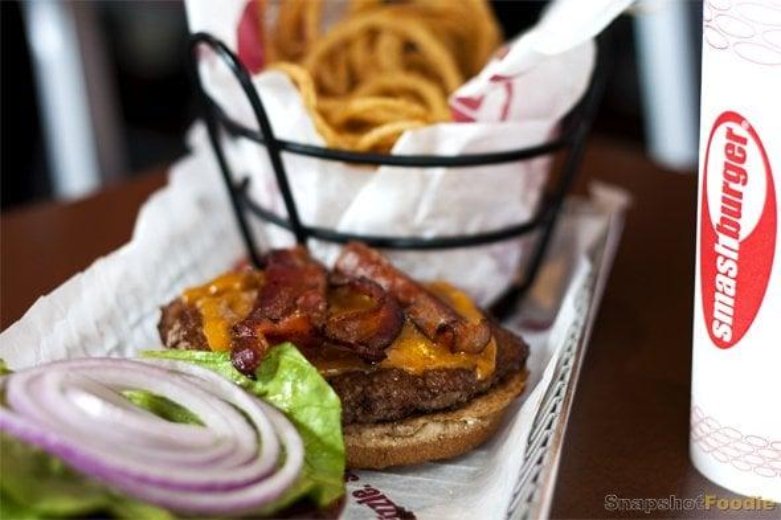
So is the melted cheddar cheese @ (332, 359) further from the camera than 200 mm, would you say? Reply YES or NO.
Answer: YES
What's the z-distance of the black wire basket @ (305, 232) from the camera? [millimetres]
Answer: About 583 mm.
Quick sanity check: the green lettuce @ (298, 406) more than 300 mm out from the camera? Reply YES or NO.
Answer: YES
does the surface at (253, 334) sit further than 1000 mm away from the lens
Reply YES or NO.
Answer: NO
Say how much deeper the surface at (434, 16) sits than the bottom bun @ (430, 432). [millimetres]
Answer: Close to 163 mm.
